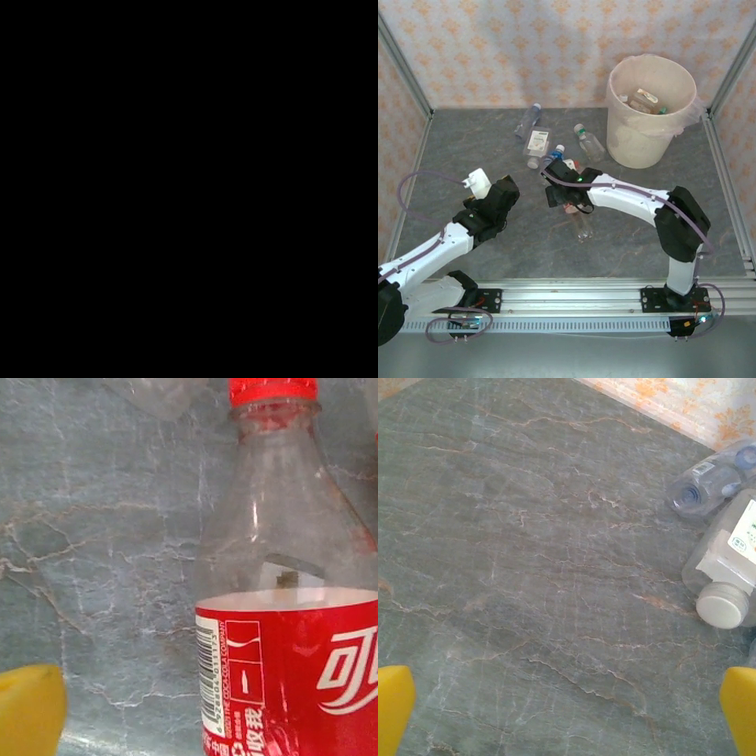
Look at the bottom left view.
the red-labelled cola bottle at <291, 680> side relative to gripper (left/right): Right
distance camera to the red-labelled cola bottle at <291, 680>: 11.4 centimeters
